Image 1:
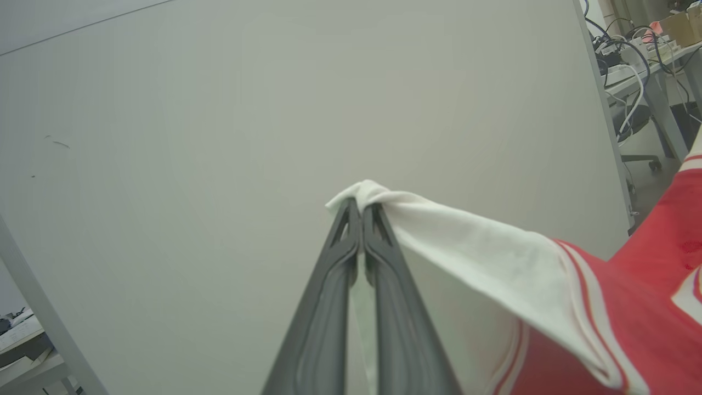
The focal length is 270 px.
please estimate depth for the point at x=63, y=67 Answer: The camera is separated from the point at x=63, y=67 by 38.1 centimetres.
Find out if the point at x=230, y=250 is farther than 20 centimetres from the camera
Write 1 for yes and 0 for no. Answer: 1
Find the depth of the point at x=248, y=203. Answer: The camera's distance to the point at x=248, y=203 comes out to 43.5 centimetres.
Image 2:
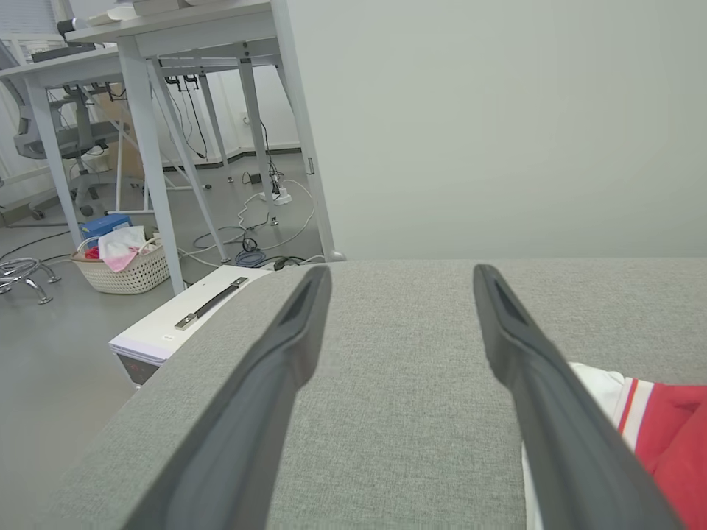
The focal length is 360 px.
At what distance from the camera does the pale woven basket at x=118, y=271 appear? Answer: Seen from the camera, the pale woven basket at x=118, y=271 lies at a depth of 124.5 centimetres.
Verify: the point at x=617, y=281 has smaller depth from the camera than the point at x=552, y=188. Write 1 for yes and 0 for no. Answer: 1
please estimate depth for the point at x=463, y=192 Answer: The z-distance from the camera to the point at x=463, y=192 is 66.5 centimetres.
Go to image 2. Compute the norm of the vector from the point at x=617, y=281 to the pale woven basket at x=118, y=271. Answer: In the real scene, the point at x=617, y=281 and the pale woven basket at x=118, y=271 are separated by 138.0 centimetres, point to point.
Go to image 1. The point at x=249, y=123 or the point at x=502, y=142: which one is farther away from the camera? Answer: Comparing how far the point at x=249, y=123 and the point at x=502, y=142 are from the camera, the farther is the point at x=502, y=142.
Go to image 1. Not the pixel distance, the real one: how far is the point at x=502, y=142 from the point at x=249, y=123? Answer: The direct distance between the point at x=502, y=142 and the point at x=249, y=123 works out to 47.2 centimetres.
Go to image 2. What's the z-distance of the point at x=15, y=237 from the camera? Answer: The estimated depth of the point at x=15, y=237 from the camera is 221.2 centimetres.
